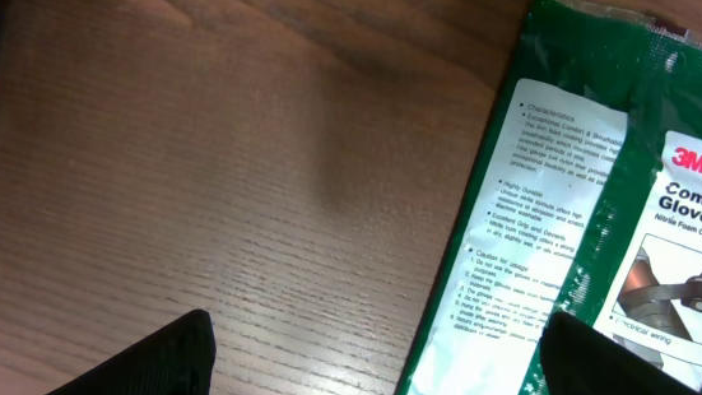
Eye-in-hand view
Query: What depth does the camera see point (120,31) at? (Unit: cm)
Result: about 19.1 centimetres
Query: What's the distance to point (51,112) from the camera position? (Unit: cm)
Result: about 19.6 centimetres
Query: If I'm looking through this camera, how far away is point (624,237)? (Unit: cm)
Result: about 17.4 centimetres
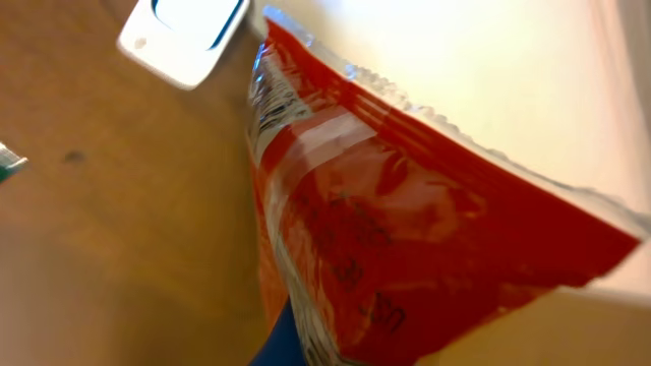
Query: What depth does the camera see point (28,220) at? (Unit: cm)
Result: about 30.5 centimetres
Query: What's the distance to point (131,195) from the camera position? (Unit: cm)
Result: about 36.1 centimetres
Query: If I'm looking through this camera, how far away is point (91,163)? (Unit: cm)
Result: about 33.7 centimetres
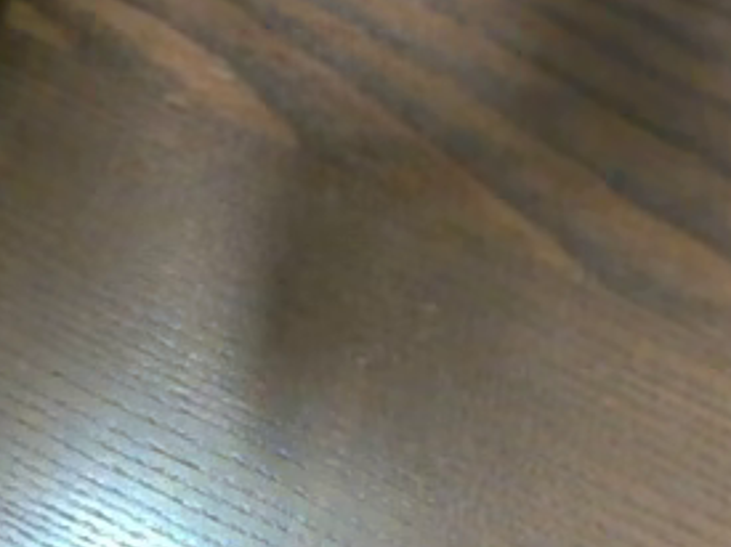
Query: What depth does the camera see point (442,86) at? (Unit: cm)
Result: about 21.4 centimetres
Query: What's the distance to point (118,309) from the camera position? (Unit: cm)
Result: about 20.5 centimetres
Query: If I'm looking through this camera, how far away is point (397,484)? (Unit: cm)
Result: about 20.6 centimetres
